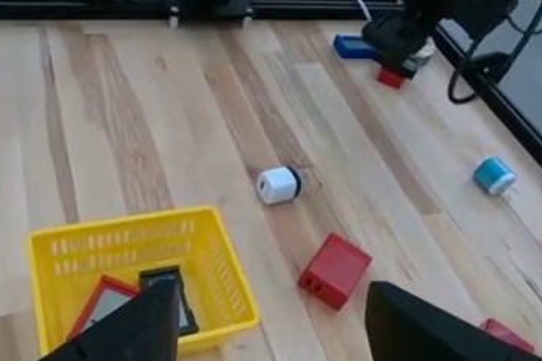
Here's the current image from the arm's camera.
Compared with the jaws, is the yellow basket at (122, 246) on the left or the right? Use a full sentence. To bring the tool in line with the yellow basket at (122, 246), nudge it left.
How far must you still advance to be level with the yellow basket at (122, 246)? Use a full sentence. Counting only the direction the gripper points, the yellow basket at (122, 246) is ahead of the jaw tips by 11.2 in.
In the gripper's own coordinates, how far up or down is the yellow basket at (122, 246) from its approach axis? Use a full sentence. For the arm to point straight at the yellow basket at (122, 246), its up/down shift in the gripper frame is 4.4 in down.
